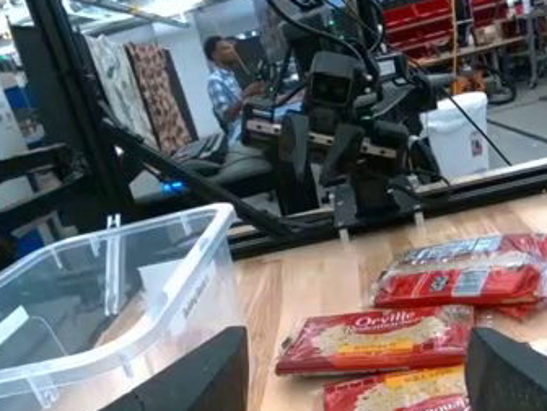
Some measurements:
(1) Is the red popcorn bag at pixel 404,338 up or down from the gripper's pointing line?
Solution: down
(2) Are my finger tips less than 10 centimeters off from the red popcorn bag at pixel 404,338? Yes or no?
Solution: no
